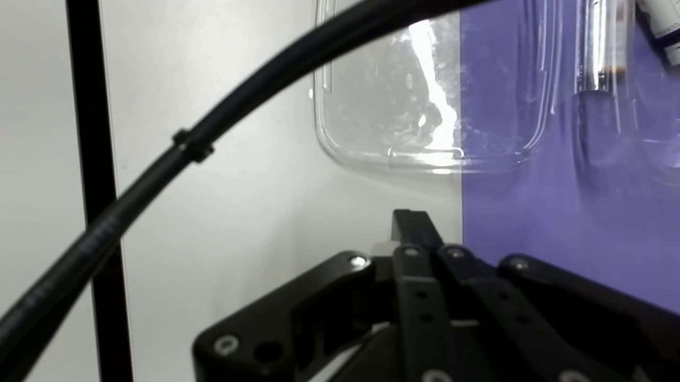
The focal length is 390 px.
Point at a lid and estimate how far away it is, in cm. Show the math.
Pixel: (418, 113)
Edge pixels: (314, 93), (551, 83)
Size in pixels = sqrt((551 - 314)^2 + (93 - 83)^2) = 237 px
Actual size: about 15.9 cm
Distance = focal length * actual size / size in pixels = 390 * 15.9 / 237 = 26.2 cm
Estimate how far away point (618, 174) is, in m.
0.265
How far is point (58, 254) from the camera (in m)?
0.227
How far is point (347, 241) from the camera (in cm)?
24.3
